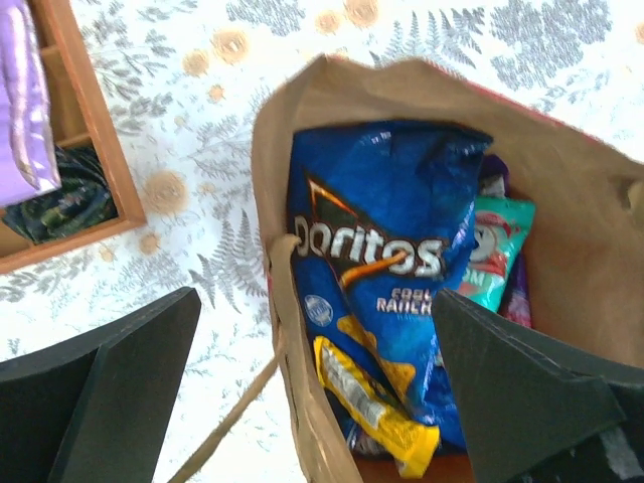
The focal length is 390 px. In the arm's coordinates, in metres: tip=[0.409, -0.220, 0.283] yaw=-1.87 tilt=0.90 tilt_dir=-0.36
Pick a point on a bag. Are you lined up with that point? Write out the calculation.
Bag: at (585, 254)
Where the gripper would land, going straight down: (302, 274)
Offset right in the image: about 0.201 m
Offset up in the image: about 0.016 m
Image right, in the arm's axes = (cos(yaw), sin(yaw)) = (cos(-1.87), sin(-1.87)) = (-0.295, -0.956)
Image up, in the arm's axes = (-sin(yaw), cos(yaw)) = (0.956, -0.295)
Move = offset right * image right + offset up * image up = 0.201 * (-0.295, -0.956) + 0.016 * (0.956, -0.295) = (-0.044, -0.197) m
Goal = tip + move = (0.409, -0.220) + (-0.044, -0.197) = (0.365, -0.417) m
Distance to move = sqrt((-0.044)^2 + (-0.197)^2) = 0.202 m
Lined up (within 0.02 m)? 0.202 >= 0.02, so no
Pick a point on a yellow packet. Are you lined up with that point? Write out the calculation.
Yellow packet: at (410, 442)
Where the gripper would land, going straight down: (302, 274)
Offset right in the image: about 0.084 m
Offset up in the image: about -0.132 m
Image right, in the arm's axes = (cos(yaw), sin(yaw)) = (cos(-1.87), sin(-1.87)) = (-0.295, -0.956)
Image up, in the arm's axes = (-sin(yaw), cos(yaw)) = (0.956, -0.295)
Move = offset right * image right + offset up * image up = 0.084 * (-0.295, -0.956) + (-0.132) * (0.956, -0.295) = (-0.151, -0.041) m
Goal = tip + move = (0.409, -0.220) + (-0.151, -0.041) = (0.258, -0.261) m
Distance to move = sqrt((-0.151)^2 + (-0.041)^2) = 0.156 m
Lined up (within 0.02 m)? 0.156 >= 0.02, so no
